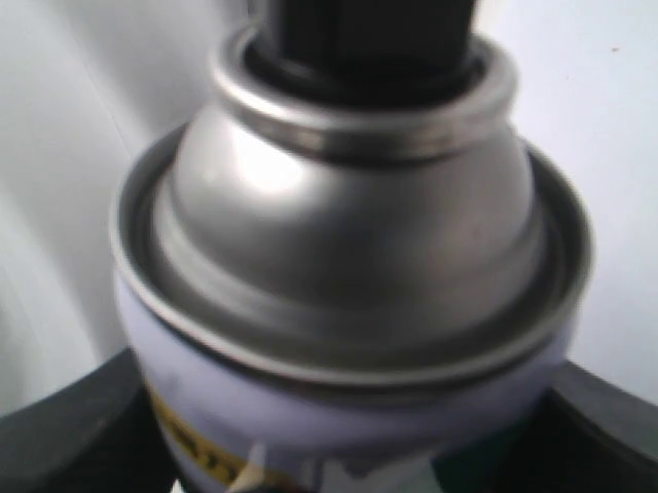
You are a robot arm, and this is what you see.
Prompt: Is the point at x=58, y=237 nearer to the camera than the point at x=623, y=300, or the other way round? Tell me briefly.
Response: The point at x=623, y=300, by the look of it.

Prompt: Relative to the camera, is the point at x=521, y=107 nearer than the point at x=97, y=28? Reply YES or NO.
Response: YES

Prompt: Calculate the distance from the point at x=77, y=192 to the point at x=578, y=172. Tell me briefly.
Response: Somewhere around 28.2 inches.

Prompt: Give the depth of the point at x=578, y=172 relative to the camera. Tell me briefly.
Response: Somewhere near 6.5 inches.

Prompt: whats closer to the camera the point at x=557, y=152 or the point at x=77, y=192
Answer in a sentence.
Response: It looks like the point at x=557, y=152 is nearer.

